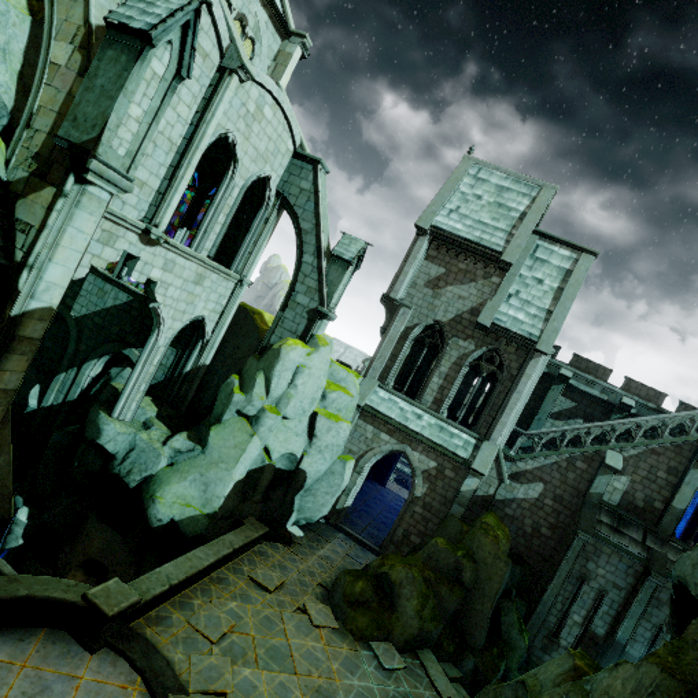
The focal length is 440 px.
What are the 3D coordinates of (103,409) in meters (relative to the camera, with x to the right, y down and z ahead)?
(-10.18, 2.53, 18.52)

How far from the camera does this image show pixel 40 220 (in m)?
8.08

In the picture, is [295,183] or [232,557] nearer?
[232,557]

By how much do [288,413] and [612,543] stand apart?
15.4m

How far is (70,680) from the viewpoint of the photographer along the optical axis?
913 cm

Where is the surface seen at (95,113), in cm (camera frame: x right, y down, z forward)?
(-436, -406, 781)

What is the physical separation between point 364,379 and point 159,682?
15.5m

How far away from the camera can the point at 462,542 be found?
18.4 meters

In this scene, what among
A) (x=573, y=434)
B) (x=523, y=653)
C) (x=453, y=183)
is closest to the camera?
(x=523, y=653)

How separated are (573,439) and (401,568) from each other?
12.8m

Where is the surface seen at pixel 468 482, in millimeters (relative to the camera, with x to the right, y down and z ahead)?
(5672, 6320, 20484)

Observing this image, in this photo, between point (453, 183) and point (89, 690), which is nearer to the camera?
point (89, 690)

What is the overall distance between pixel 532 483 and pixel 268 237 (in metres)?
17.4

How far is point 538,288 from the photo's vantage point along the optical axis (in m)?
22.6

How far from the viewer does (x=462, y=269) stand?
22.9 m

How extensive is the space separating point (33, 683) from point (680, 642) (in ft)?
38.8

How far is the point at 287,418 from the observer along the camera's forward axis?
60.5 feet

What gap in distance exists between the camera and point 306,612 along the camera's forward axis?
575 inches

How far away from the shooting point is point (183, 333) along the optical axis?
21055 millimetres

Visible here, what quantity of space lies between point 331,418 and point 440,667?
32.3 feet

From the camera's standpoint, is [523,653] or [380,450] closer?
[523,653]

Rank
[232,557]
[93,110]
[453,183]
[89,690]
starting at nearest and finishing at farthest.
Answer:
[93,110]
[89,690]
[232,557]
[453,183]

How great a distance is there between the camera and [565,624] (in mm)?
19161
